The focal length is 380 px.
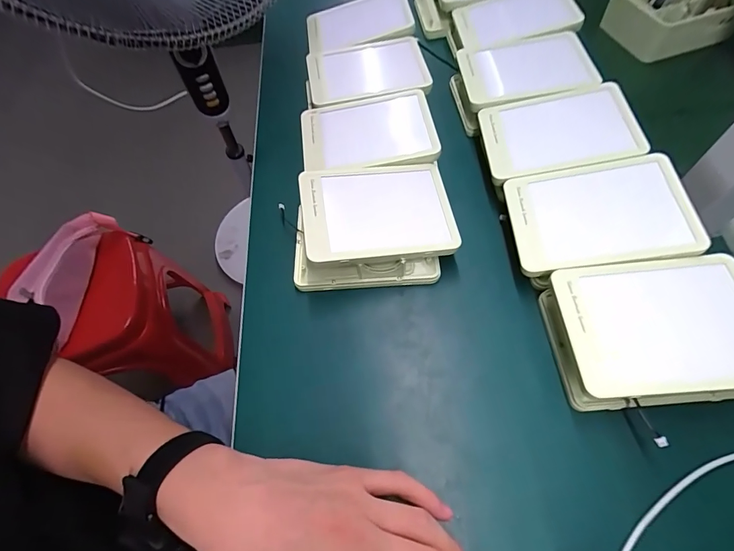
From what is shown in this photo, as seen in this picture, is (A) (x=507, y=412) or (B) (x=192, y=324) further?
(B) (x=192, y=324)

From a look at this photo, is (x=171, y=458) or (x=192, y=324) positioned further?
(x=192, y=324)

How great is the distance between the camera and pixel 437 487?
27.6 cm

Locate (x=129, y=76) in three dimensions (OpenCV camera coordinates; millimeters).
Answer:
(-370, -311, 593)

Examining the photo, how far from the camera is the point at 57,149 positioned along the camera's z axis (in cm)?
107.7

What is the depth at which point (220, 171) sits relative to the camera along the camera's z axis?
3.225ft

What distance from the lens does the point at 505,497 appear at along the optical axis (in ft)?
0.883

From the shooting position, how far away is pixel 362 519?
0.236m

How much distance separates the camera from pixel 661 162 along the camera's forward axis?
0.327 m

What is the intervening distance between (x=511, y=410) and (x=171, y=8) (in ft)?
1.940

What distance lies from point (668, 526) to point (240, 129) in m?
1.037

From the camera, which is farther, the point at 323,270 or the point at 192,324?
the point at 192,324

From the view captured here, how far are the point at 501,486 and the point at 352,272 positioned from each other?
205mm

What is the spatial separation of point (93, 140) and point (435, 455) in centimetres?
118.3

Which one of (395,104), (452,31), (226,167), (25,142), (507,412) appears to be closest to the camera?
(507,412)

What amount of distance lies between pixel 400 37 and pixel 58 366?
50.4 cm

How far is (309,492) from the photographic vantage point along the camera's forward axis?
0.247 meters

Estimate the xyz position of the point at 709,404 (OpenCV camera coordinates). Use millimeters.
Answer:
(255, 96, 283)

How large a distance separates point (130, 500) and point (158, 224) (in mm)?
1108

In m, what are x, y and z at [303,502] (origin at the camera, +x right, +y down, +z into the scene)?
(-0.040, 0.144, 0.240)

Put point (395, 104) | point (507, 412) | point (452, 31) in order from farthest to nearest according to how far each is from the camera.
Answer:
point (452, 31) > point (395, 104) > point (507, 412)

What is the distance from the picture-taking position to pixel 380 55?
1.633ft

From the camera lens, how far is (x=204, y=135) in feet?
2.776
